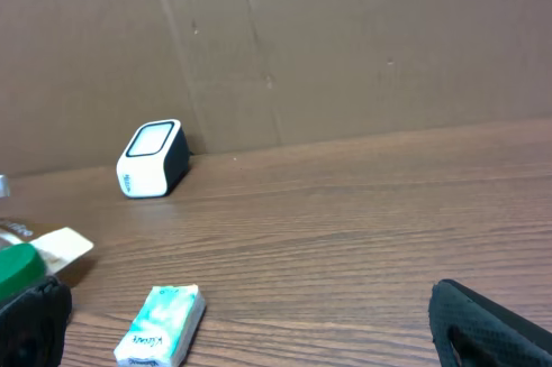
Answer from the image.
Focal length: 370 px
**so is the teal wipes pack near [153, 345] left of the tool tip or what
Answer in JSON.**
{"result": true}

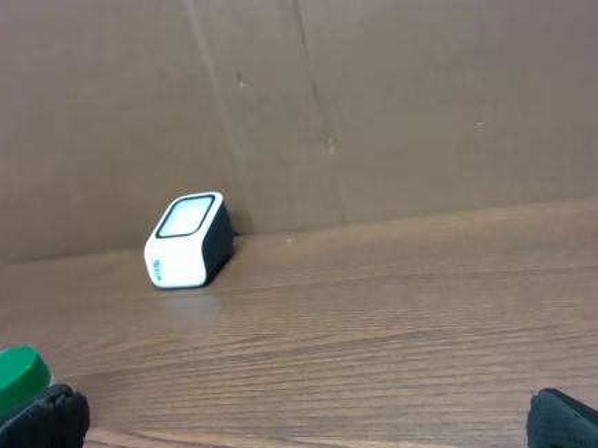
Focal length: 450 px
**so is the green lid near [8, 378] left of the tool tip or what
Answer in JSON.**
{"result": true}

